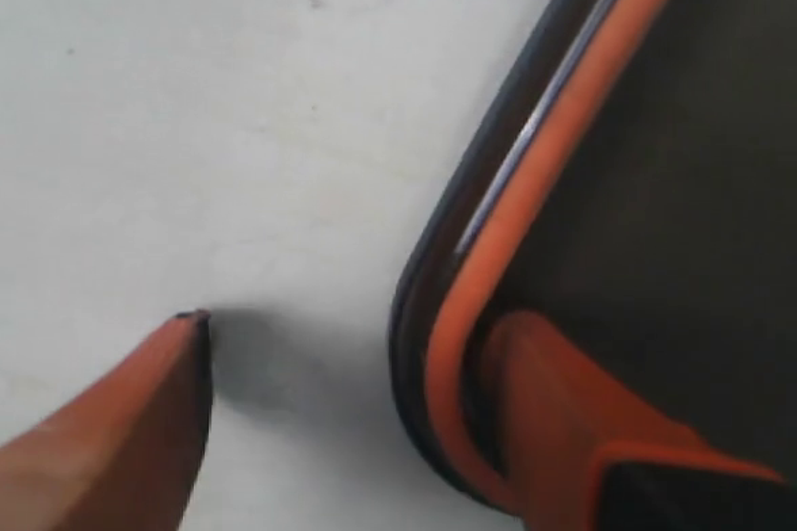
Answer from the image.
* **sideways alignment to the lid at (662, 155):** right 55mm
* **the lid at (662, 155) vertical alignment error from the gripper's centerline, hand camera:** up 34mm
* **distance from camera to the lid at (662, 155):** 121mm
